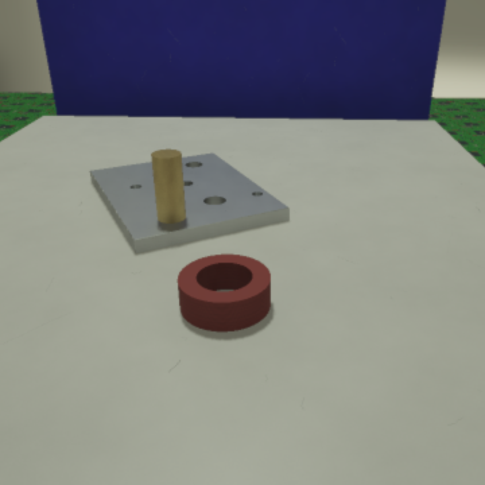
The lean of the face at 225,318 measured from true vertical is 0°.
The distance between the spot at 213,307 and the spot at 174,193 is 122 millimeters.
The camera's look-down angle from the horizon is 27°.
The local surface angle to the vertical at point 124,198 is 90°.
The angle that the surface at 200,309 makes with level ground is 90°.
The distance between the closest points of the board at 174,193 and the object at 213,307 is 58 millimeters.
